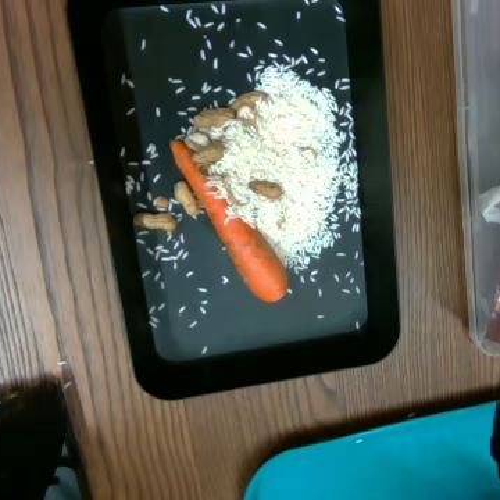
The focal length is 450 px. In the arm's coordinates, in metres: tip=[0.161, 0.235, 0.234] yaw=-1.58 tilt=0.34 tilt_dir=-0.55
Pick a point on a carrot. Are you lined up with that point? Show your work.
Carrot: at (259, 265)
Where the gripper would land: (219, 244)
Error right in the image ≈ 0.026 m
Error up in the image ≈ -0.012 m
Image right, in the arm's axes = (cos(yaw), sin(yaw)) = (cos(-1.58), sin(-1.58)) = (-0.009, -1.000)
Image up, in the arm's axes = (-sin(yaw), cos(yaw)) = (1.000, -0.009)
Move = error right * image right + error up * image up = 0.026 * (-0.009, -1.000) + (-0.012) * (1.000, -0.009) = (-0.012, -0.026) m
Goal = tip + move = (0.161, 0.235) + (-0.012, -0.026) = (0.149, 0.209) m
Distance to move = sqrt((-0.012)^2 + (-0.026)^2) = 0.029 m
Lined up (within 0.02 m)? 0.029 >= 0.02, so no
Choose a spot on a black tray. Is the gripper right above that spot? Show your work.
Black tray: at (256, 342)
Where the gripper would land: (219, 244)
Error right in the image ≈ 0.027 m
Error up in the image ≈ -0.076 m
Image right, in the arm's axes = (cos(yaw), sin(yaw)) = (cos(-1.58), sin(-1.58)) = (-0.009, -1.000)
Image up, in the arm's axes = (-sin(yaw), cos(yaw)) = (1.000, -0.009)
Move = error right * image right + error up * image up = 0.027 * (-0.009, -1.000) + (-0.076) * (1.000, -0.009) = (-0.076, -0.026) m
Goal = tip + move = (0.161, 0.235) + (-0.076, -0.026) = (0.085, 0.209) m
Distance to move = sqrt((-0.076)^2 + (-0.026)^2) = 0.080 m
Lined up (within 0.02 m)? 0.080 >= 0.02, so no
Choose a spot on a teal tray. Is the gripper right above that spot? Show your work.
Teal tray: at (422, 457)
Where the gripper would land: (219, 244)
Error right in the image ≈ 0.174 m
Error up in the image ≈ -0.190 m
Image right, in the arm's axes = (cos(yaw), sin(yaw)) = (cos(-1.58), sin(-1.58)) = (-0.009, -1.000)
Image up, in the arm's axes = (-sin(yaw), cos(yaw)) = (1.000, -0.009)
Move = error right * image right + error up * image up = 0.174 * (-0.009, -1.000) + (-0.190) * (1.000, -0.009) = (-0.192, -0.172) m
Goal = tip + move = (0.161, 0.235) + (-0.192, -0.172) = (-0.031, 0.063) m
Distance to move = sqrt((-0.192)^2 + (-0.172)^2) = 0.258 m
Lined up (within 0.02 m)? 0.258 >= 0.02, so no
